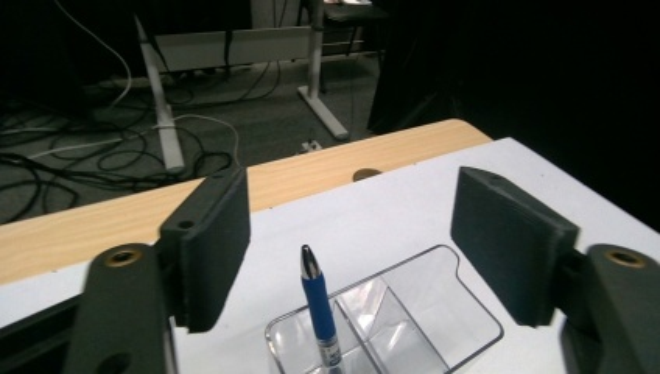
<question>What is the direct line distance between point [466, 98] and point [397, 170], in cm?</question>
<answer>approximately 101.2 cm</answer>
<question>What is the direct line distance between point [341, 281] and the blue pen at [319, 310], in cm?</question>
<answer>approximately 13.6 cm</answer>
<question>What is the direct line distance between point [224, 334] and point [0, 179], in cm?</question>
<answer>approximately 153.2 cm</answer>
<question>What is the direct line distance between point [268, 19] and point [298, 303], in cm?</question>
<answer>approximately 192.5 cm</answer>
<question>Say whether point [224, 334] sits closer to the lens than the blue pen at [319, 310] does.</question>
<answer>no</answer>
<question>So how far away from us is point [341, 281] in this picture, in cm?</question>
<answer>approximately 30.5 cm</answer>
